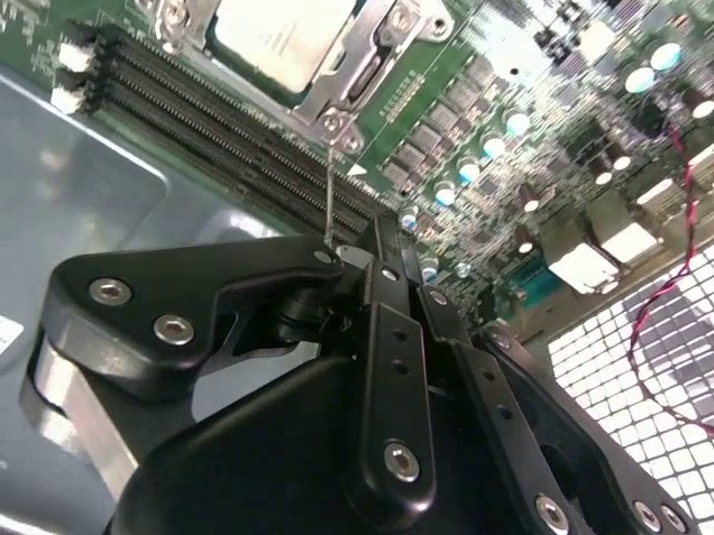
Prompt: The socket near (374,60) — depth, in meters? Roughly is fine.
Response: Roughly 0.16 meters from the viewpoint.

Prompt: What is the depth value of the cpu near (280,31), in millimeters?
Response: 159 millimeters or so.

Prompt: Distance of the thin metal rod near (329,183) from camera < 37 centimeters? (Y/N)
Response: Y.

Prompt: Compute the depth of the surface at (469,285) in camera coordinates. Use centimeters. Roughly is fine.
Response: 23 centimeters from the camera.

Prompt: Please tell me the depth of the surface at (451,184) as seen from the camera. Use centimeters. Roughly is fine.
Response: Close to 19 centimeters.

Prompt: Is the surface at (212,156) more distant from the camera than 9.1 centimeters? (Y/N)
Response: Y.

